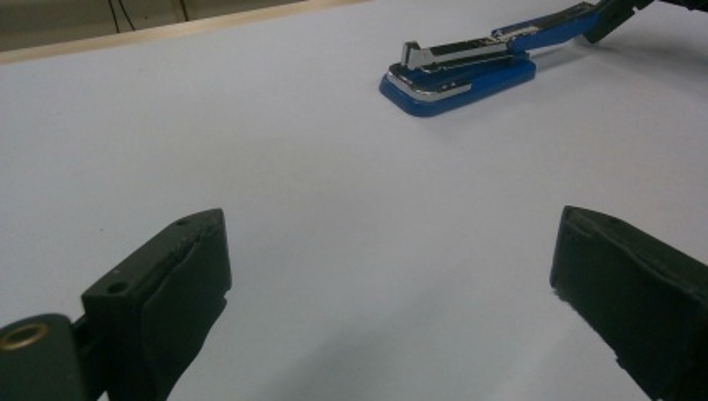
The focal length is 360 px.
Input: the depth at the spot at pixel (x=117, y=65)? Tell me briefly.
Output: Somewhere near 29.8 centimeters.
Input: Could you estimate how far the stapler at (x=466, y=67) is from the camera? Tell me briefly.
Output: 27.2 centimeters.
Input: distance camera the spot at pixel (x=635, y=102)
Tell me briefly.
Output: Close to 28.6 centimeters.
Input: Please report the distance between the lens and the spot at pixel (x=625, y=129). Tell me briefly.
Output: Somewhere near 25.9 centimeters.
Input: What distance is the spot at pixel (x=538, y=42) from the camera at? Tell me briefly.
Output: Roughly 30.2 centimeters from the viewpoint.
